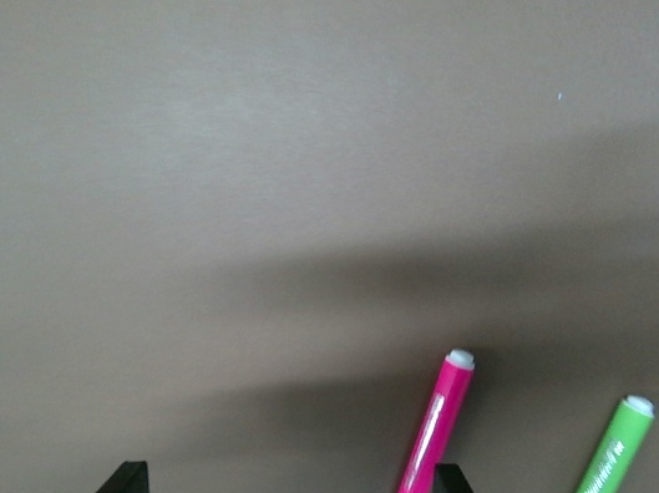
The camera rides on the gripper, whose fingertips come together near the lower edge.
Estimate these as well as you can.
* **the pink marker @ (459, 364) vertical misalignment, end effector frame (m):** 0.020 up
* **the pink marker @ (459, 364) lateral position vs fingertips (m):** 0.077 to the right
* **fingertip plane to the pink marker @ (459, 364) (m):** 0.076
